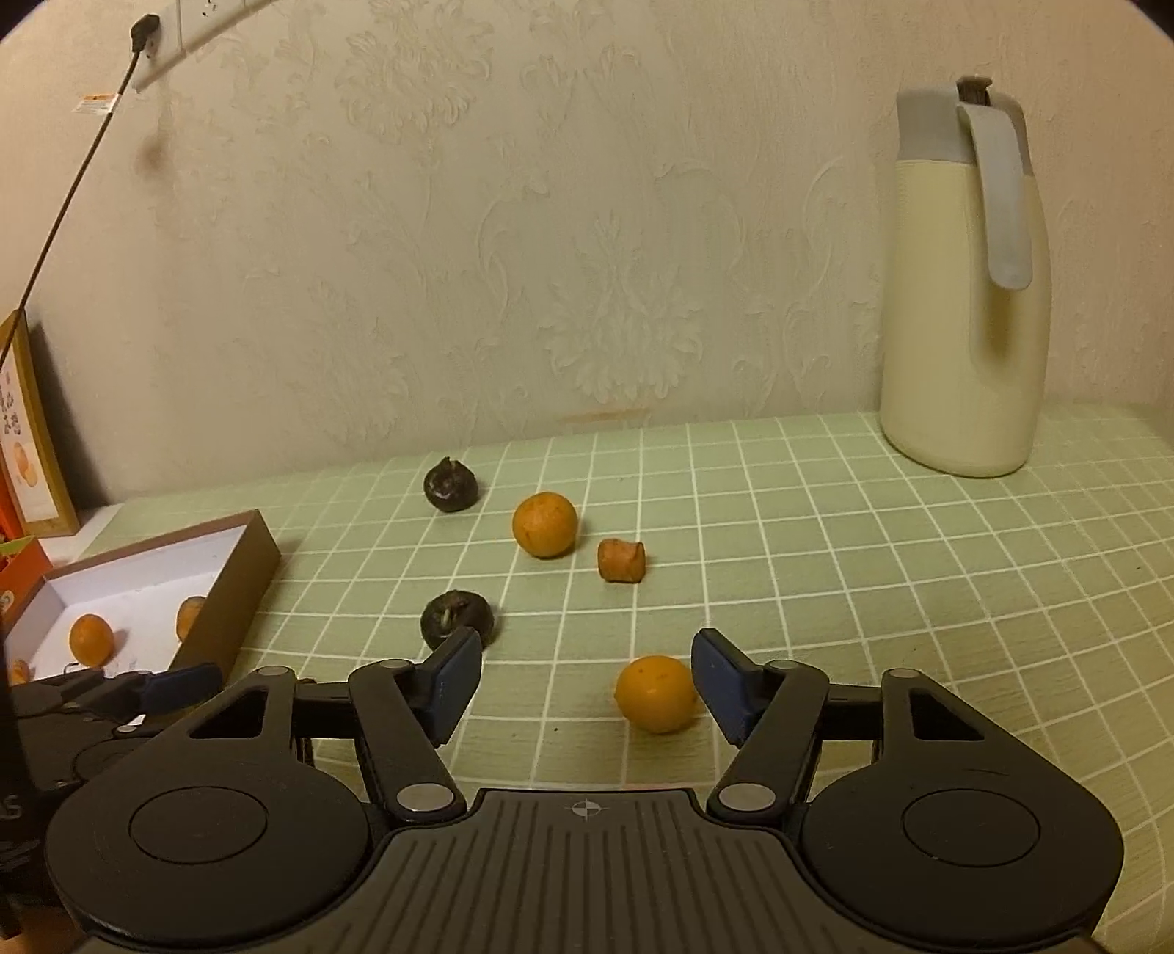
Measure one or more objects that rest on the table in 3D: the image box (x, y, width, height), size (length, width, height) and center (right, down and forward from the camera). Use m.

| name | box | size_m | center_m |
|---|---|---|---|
| small brown object | [420, 590, 75, 60] | [0.037, 0.019, 0.025] | [-0.067, 0.077, 0.273] |

